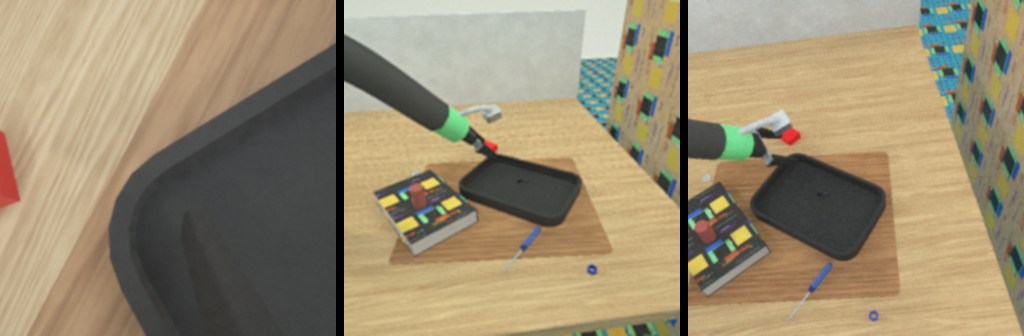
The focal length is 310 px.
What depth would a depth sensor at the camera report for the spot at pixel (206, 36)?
15.8 cm.
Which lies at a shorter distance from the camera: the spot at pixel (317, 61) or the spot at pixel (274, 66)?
The spot at pixel (317, 61).
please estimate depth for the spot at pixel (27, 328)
12.9 cm.
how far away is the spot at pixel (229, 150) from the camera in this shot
14.3 cm.
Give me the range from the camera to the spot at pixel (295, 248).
13.5 cm.
